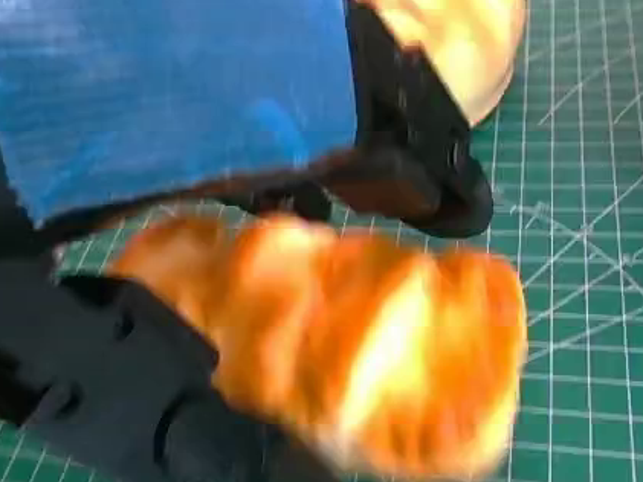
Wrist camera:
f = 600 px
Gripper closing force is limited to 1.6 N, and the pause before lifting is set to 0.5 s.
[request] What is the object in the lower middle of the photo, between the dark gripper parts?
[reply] It looks like a long, golden-brown bread roll with ridges.
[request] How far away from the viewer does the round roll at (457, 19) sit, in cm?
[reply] 18.9 cm
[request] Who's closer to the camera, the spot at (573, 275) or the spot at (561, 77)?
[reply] the spot at (573, 275)
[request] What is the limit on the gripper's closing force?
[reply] 1.6 N
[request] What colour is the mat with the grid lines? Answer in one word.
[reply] Green
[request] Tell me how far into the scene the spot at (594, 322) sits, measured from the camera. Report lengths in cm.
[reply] 16.0 cm
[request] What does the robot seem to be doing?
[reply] Picking up bread
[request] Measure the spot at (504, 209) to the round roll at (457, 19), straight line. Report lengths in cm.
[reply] 6.1 cm
